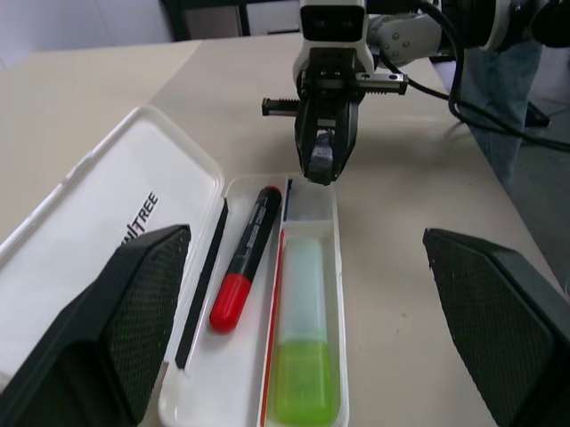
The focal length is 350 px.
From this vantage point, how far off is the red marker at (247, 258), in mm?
223 mm
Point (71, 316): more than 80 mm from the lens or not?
no
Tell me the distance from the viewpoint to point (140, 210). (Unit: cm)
20.9 cm
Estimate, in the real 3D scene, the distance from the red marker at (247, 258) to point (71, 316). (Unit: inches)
6.4 in
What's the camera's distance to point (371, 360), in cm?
18.4 cm
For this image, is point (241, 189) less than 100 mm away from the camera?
no
